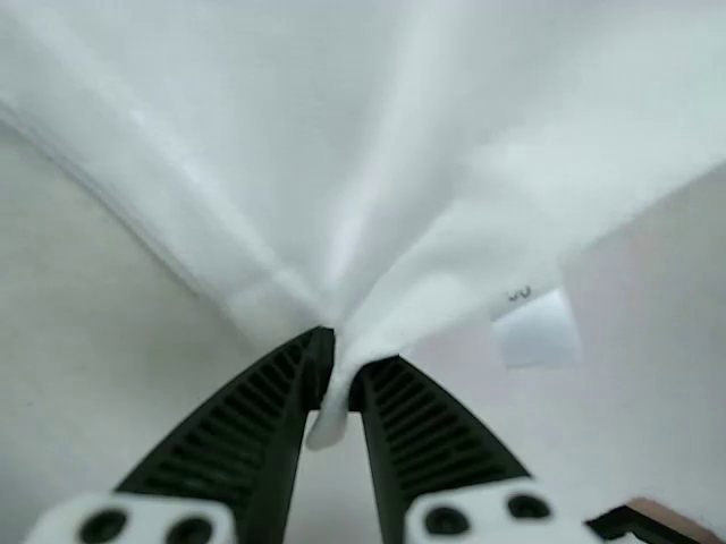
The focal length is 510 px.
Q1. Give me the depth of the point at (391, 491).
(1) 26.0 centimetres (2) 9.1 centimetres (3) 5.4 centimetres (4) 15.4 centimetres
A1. (2)

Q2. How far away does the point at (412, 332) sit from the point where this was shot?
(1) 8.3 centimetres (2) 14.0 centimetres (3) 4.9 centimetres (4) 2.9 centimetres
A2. (2)

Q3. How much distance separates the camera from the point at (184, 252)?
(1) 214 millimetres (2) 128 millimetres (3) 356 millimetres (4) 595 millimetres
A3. (2)

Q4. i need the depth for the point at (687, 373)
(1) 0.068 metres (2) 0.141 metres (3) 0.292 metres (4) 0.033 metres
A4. (2)

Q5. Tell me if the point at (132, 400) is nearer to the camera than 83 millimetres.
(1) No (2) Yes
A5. (1)

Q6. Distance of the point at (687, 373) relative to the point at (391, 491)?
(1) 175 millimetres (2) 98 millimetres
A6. (2)

